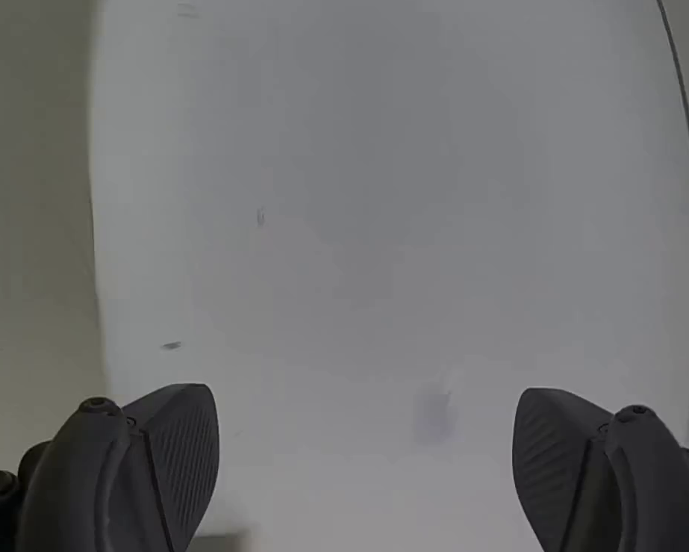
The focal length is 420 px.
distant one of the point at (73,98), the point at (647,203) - the point at (647,203)
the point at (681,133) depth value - 1.38 m
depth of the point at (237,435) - 1.21 m
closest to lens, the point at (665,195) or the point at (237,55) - the point at (237,55)
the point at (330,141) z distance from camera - 1.21 m
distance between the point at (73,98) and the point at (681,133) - 2.20 m
